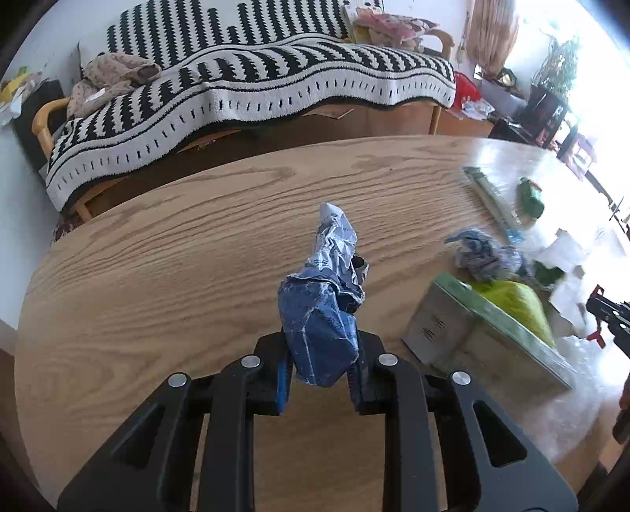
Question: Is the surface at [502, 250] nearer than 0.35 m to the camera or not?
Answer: Yes

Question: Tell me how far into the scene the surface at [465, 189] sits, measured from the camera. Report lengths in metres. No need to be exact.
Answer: Around 0.23 m.

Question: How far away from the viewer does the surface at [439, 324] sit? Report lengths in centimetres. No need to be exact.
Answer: 11 cm.

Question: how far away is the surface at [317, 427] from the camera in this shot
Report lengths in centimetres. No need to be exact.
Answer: About 12 cm.

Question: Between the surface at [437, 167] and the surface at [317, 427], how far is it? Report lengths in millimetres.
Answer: Straight line: 289 mm.

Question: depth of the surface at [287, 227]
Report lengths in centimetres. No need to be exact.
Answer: Approximately 20 cm.

